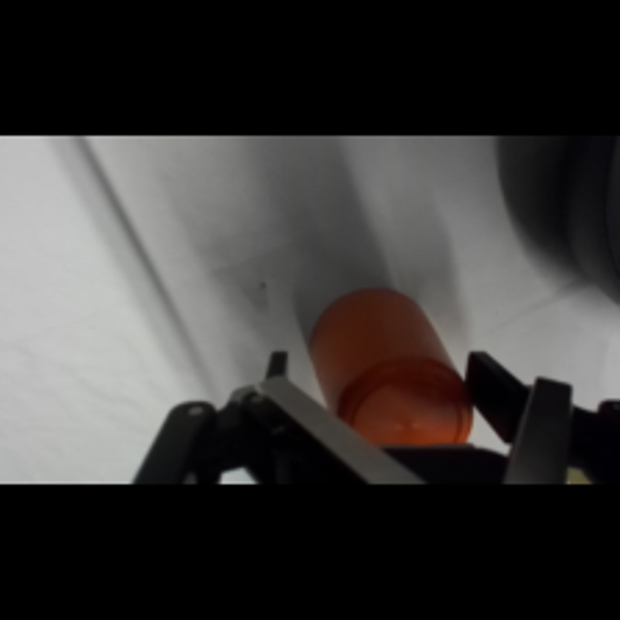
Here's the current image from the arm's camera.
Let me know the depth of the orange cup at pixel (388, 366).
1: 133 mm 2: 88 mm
1

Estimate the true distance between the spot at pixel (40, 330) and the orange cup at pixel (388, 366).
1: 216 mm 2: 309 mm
1

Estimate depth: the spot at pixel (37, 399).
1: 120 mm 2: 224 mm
2

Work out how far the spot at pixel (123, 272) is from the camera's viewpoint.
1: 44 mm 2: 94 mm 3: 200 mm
3

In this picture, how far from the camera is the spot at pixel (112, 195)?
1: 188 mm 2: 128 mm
1

